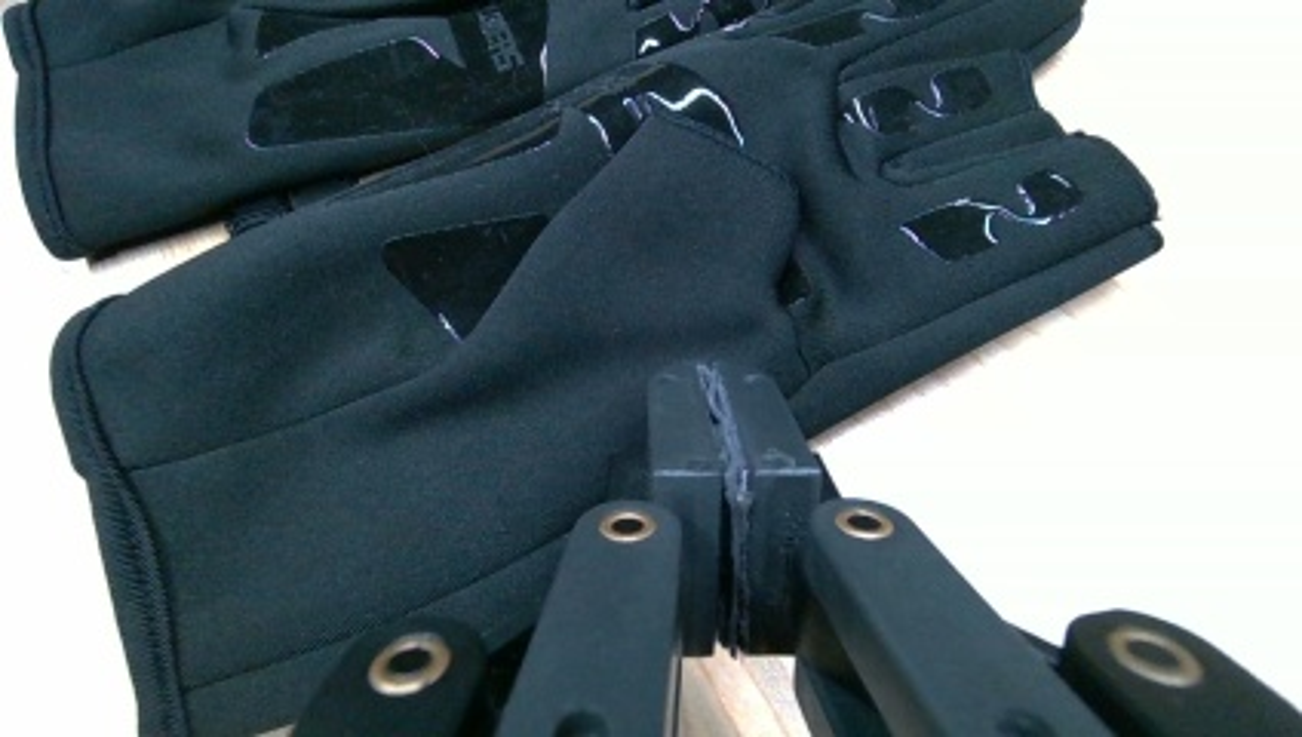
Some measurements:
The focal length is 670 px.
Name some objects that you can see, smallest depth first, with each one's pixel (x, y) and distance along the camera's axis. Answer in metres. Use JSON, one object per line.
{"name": "black glove", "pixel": [391, 397], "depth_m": 0.124}
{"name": "black glove", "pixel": [139, 121], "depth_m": 0.156}

